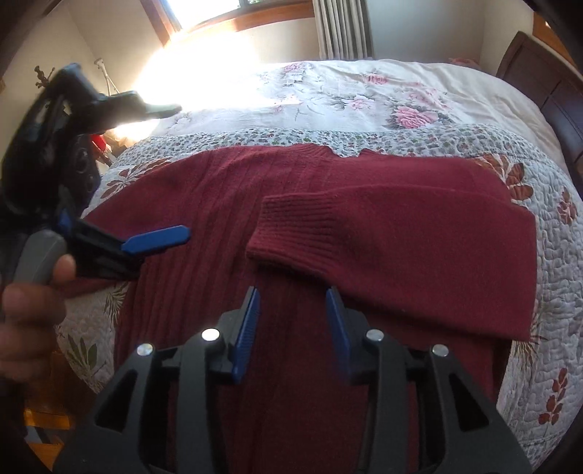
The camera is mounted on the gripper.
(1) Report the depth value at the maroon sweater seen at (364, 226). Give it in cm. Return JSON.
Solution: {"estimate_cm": 17.0}
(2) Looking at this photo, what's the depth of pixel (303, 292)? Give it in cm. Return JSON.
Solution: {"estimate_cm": 16.5}
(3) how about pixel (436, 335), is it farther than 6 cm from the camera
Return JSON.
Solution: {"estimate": true}
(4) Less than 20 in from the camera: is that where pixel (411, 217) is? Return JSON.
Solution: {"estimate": true}
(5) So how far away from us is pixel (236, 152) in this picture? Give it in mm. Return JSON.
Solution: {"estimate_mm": 289}
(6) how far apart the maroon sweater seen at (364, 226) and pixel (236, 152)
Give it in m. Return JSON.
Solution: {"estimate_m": 0.211}
